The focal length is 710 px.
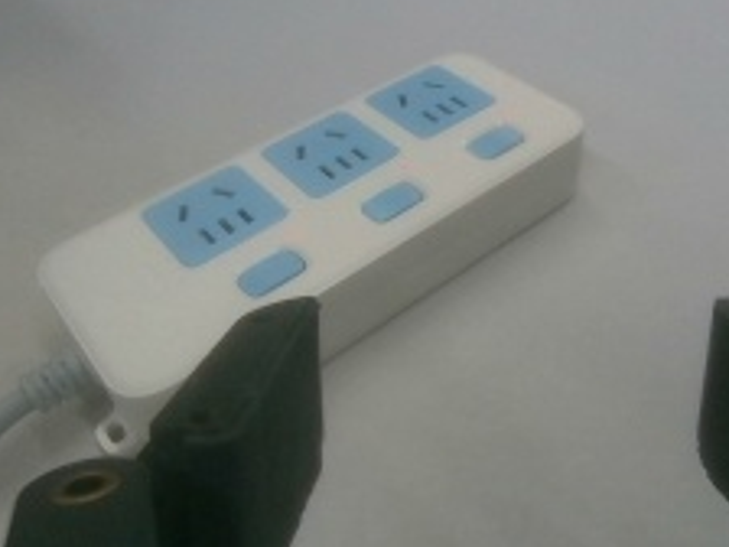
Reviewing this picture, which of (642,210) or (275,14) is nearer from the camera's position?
(642,210)

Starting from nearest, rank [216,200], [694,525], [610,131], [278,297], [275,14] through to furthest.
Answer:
[694,525], [278,297], [216,200], [610,131], [275,14]

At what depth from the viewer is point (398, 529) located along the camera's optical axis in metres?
0.172

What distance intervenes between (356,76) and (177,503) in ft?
0.891

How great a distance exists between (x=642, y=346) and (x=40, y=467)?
170mm

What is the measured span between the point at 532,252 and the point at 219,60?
0.188 metres

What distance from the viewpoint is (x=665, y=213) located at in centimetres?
23.5

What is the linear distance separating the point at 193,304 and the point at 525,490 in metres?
0.099

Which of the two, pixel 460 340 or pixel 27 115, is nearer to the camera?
pixel 460 340

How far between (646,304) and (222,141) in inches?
7.00

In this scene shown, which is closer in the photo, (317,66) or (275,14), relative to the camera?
(317,66)

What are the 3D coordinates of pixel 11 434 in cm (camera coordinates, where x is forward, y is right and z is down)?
(20.7, -9.7, 4.5)

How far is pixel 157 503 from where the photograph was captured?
0.069 m

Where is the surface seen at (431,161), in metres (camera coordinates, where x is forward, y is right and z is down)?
(0.222, 0.022, -0.035)

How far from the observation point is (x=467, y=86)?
0.816 feet

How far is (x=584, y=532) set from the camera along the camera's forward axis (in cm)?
16.4

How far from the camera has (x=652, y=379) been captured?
7.49 inches

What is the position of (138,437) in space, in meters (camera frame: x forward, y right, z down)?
(0.189, -0.057, 0.043)

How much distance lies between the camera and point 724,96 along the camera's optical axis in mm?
277

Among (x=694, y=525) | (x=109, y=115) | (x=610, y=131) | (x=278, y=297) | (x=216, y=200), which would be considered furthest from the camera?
(x=109, y=115)

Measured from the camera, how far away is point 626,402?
18.7 centimetres

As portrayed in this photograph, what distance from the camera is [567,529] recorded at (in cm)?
16.5

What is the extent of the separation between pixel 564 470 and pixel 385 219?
0.086m
